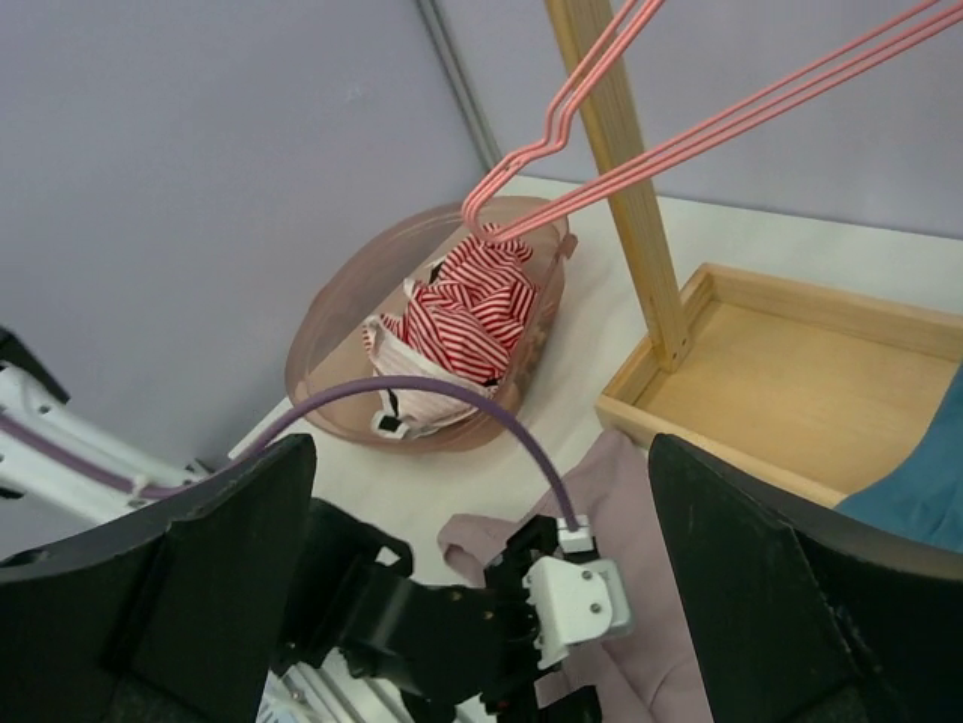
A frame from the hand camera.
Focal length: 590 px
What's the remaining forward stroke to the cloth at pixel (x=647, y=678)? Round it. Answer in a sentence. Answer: Moving straight along its axis, the tool tip reaches the level of the cloth at pixel (x=647, y=678) after 0.03 meters.
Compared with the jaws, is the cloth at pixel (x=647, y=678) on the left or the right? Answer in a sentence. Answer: The cloth at pixel (x=647, y=678) is positioned to the gripper's right.
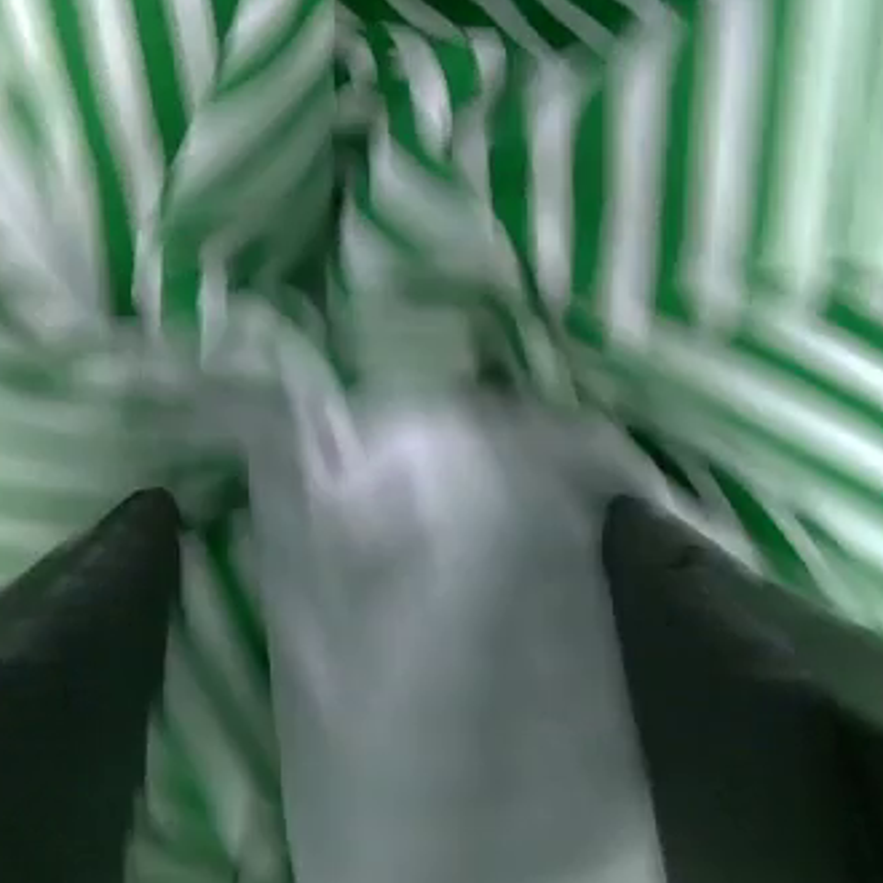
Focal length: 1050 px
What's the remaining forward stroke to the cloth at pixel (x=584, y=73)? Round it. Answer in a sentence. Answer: Moving straight along its axis, the tool tip reaches the level of the cloth at pixel (x=584, y=73) after 0.03 meters.
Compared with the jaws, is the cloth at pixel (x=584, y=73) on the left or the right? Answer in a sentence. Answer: The cloth at pixel (x=584, y=73) is positioned to the gripper's right.
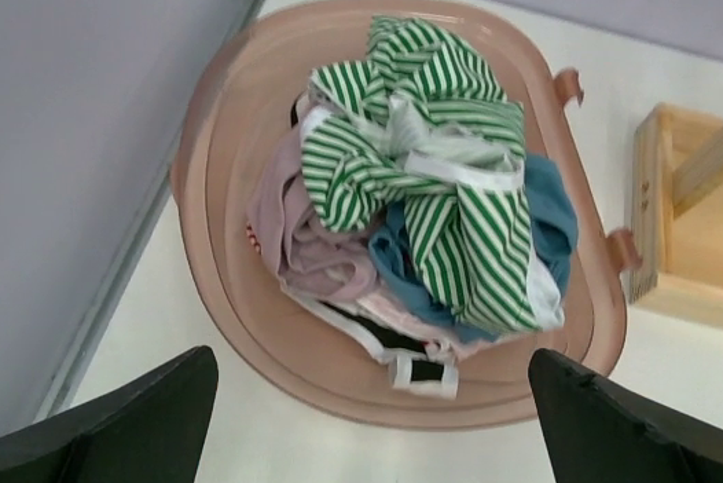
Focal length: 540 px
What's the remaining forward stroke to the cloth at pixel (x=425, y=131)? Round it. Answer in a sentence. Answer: Moving straight along its axis, the tool tip reaches the level of the cloth at pixel (x=425, y=131) after 0.26 meters.
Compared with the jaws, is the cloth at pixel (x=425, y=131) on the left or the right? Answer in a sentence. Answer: The cloth at pixel (x=425, y=131) is positioned to the gripper's right.
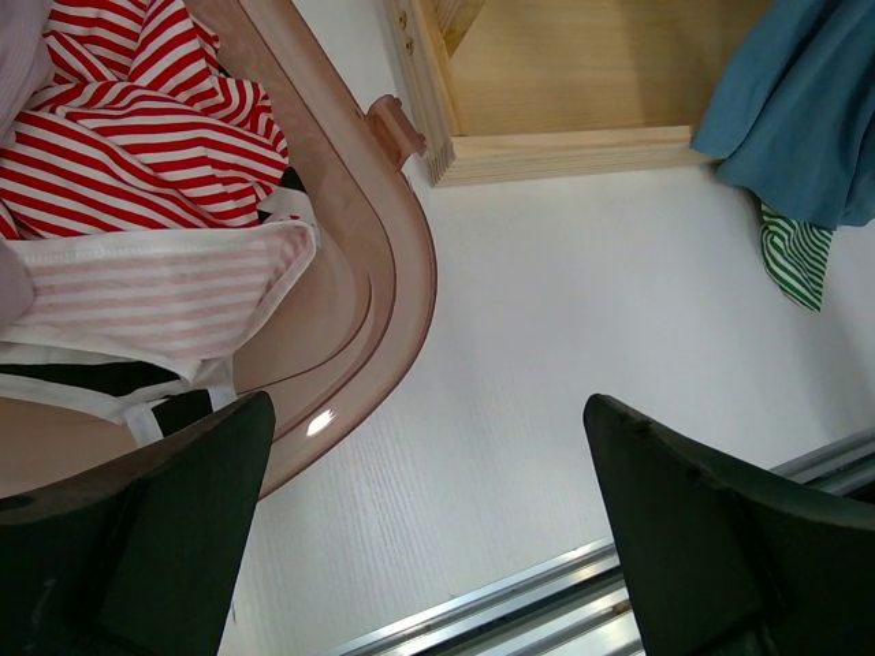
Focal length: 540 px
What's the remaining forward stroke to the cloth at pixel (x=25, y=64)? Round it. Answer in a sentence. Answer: Moving straight along its axis, the tool tip reaches the level of the cloth at pixel (x=25, y=64) after 0.16 meters.
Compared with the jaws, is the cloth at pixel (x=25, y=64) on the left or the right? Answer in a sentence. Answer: The cloth at pixel (x=25, y=64) is positioned to the gripper's left.
